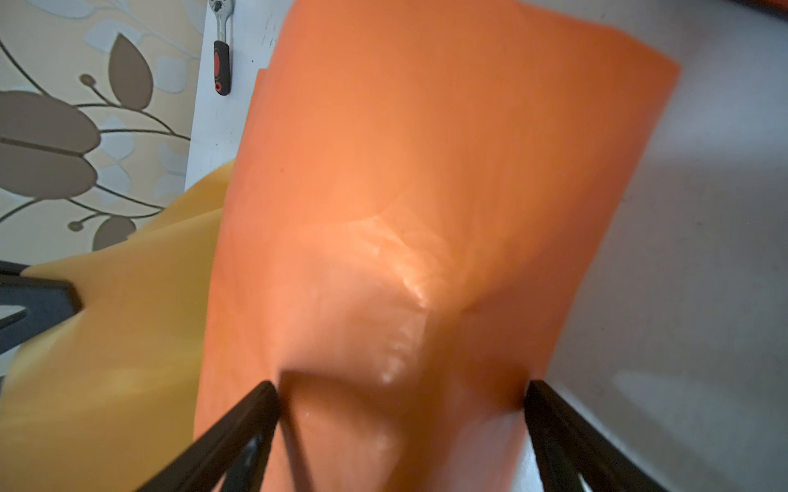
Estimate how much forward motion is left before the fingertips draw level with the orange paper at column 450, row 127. 0.2 in
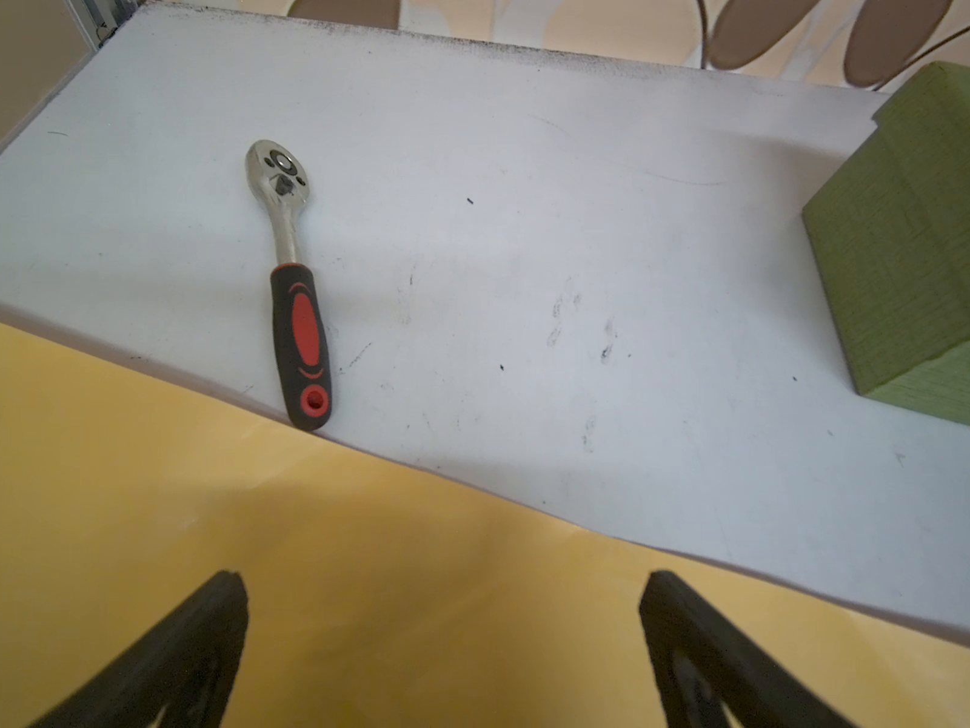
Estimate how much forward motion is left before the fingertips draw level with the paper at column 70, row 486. 1.9 in
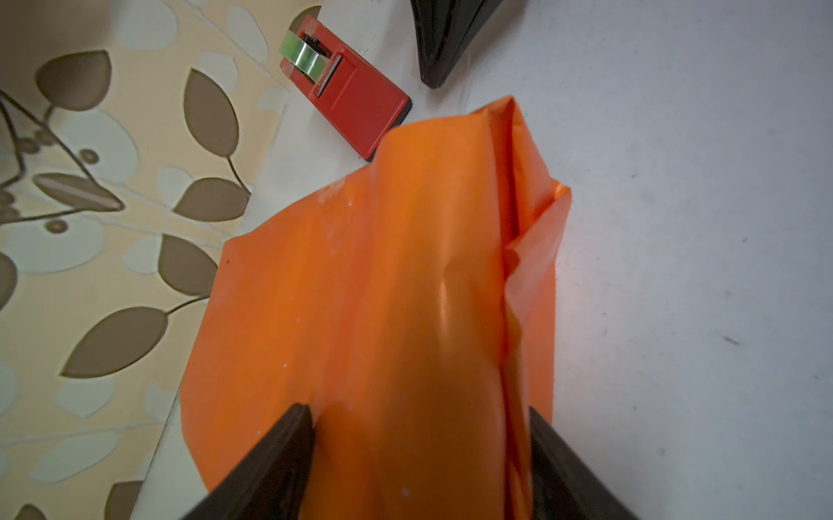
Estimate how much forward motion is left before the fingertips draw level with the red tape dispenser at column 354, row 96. 7.5 in
